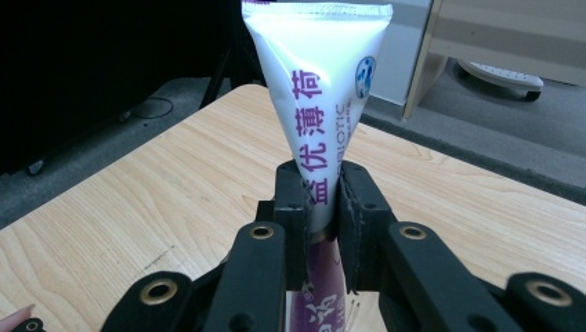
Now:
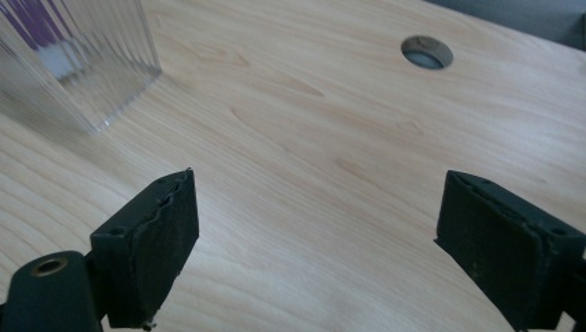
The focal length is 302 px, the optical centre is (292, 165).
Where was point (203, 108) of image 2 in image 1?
out of view
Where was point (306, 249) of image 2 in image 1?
out of view
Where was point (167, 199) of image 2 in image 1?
on the gripper
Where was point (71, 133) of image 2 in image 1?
out of view
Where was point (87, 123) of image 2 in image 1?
out of view
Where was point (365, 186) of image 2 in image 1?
out of view
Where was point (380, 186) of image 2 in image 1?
out of view
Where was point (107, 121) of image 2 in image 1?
out of view
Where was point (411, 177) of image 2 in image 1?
out of view
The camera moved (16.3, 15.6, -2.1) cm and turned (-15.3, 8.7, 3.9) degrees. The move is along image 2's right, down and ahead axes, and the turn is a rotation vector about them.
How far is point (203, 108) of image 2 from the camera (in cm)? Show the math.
Match in image 1: out of view, so can't triangulate
Depth by eye ~ 23.5 cm
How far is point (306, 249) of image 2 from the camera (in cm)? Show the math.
Match in image 1: out of view, so can't triangulate
Depth by eye ~ 18.3 cm
